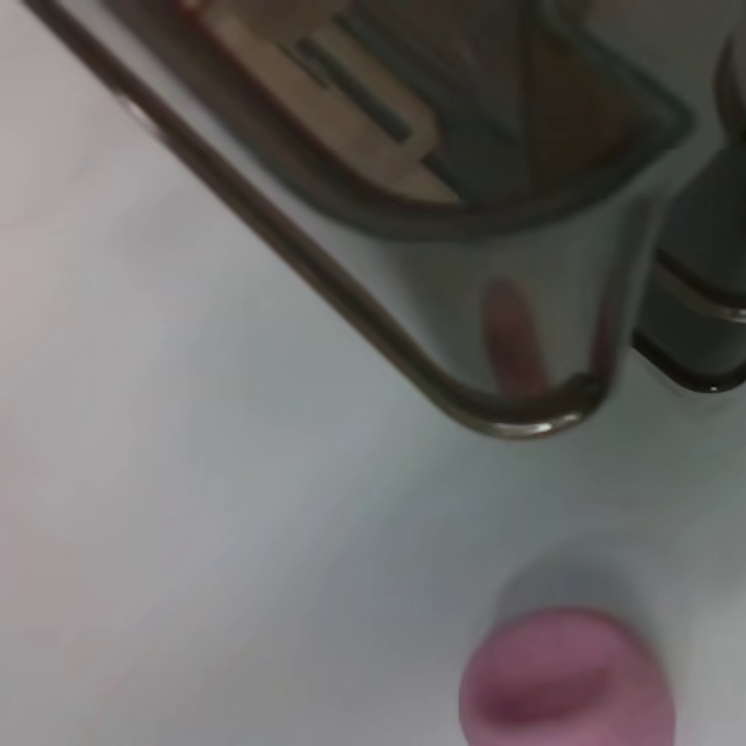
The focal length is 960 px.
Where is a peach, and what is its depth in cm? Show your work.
Location: (568, 690)
Edges: (463, 676), (665, 676)
Span in the image = 665 − 463 = 202 px
Physical span ≈ 6.6 cm
Depth = focal length × physical span / span in the image = 960 × 6.6 / 202 = 31.4 cm
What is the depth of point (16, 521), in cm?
35.7
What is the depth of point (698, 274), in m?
0.227
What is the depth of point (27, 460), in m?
0.359
